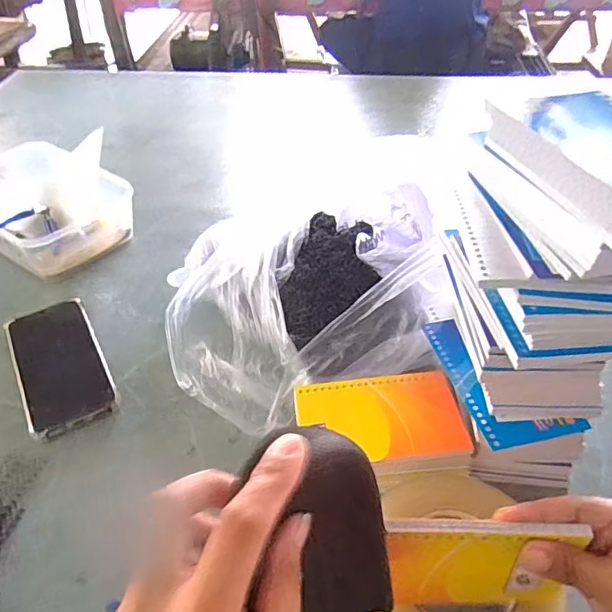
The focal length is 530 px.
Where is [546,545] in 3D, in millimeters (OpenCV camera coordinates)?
(128, 127, 281)

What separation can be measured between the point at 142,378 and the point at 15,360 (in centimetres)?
13.7

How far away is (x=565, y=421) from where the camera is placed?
38.8cm

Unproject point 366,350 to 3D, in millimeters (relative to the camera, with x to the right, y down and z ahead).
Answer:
(55, 41, 478)

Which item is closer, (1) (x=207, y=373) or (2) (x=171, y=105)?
(1) (x=207, y=373)

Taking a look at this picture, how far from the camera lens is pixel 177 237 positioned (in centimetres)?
70.5

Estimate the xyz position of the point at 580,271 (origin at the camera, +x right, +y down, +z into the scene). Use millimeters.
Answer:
(152, -19, 291)

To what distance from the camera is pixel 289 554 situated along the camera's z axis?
0.736 ft

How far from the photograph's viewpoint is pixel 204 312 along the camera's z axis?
0.570 meters

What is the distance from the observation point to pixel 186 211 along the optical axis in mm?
750

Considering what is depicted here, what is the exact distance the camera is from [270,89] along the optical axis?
3.580 ft

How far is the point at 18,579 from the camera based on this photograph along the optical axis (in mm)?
390

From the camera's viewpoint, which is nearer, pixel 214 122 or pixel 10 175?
pixel 10 175

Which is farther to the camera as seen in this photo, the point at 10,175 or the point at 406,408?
the point at 10,175

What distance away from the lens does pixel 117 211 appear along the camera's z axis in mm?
695

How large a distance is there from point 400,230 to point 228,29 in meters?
1.640

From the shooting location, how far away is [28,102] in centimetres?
108.6

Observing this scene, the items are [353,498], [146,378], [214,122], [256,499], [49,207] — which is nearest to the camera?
[256,499]

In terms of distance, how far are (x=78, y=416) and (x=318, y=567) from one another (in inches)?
12.72

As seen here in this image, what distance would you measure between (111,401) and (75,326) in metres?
0.118

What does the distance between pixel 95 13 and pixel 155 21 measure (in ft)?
1.113

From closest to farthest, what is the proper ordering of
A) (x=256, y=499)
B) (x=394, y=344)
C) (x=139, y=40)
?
(x=256, y=499)
(x=394, y=344)
(x=139, y=40)

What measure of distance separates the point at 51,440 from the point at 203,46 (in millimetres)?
1485
